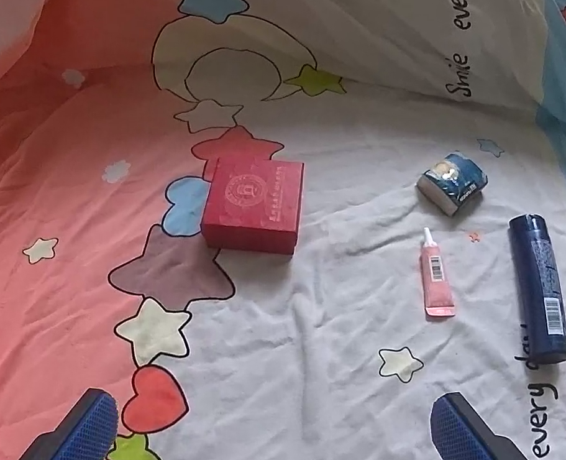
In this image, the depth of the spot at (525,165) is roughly 37.9 centimetres.
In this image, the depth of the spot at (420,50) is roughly 36.5 centimetres.
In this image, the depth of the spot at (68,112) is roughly 36.9 centimetres.
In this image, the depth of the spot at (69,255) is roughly 28.7 centimetres.
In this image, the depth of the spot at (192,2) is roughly 33.9 centimetres.
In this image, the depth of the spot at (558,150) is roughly 40.5 centimetres.
